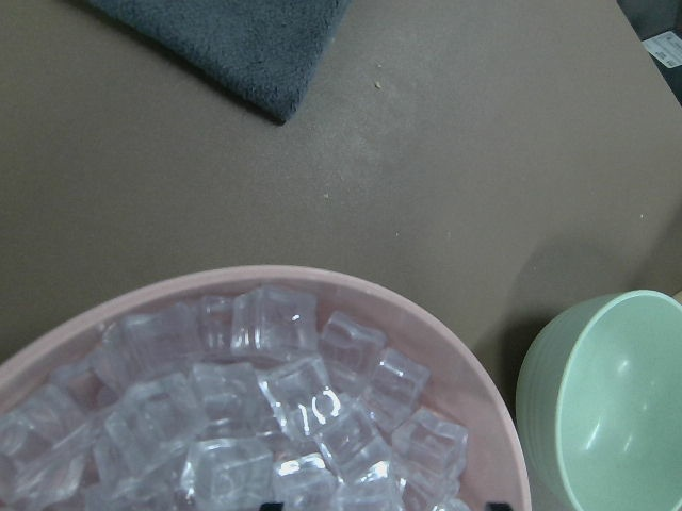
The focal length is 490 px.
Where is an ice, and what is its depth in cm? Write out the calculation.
Position in the image: (352, 346)
Opposite edges: (332, 383), (360, 324)
Apparent span = √((360 − 332)² + (383 − 324)²) = 65 px
Physical span ≈ 2.4 cm
Distance from the camera = focal length × physical span ÷ apparent span = 490 × 2.4 ÷ 65 = 18.1 cm
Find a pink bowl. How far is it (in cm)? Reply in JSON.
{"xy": [460, 391], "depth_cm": 18.7}
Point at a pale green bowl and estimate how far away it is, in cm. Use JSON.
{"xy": [600, 385], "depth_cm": 32.6}
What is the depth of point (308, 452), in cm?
17.3
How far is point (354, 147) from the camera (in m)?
0.264
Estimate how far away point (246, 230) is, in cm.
24.0
